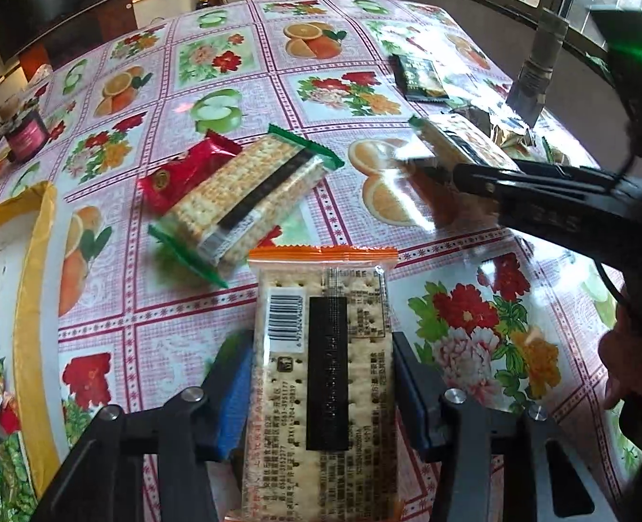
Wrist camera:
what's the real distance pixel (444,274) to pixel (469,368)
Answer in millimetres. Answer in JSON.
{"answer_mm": 53}
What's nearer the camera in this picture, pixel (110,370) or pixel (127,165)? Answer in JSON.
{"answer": "pixel (110,370)"}
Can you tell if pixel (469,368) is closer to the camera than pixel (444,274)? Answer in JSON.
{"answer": true}
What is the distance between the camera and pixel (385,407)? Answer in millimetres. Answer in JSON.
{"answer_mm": 91}
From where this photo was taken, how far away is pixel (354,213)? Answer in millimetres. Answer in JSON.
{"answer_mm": 171}
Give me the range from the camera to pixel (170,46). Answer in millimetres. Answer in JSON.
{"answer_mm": 273}
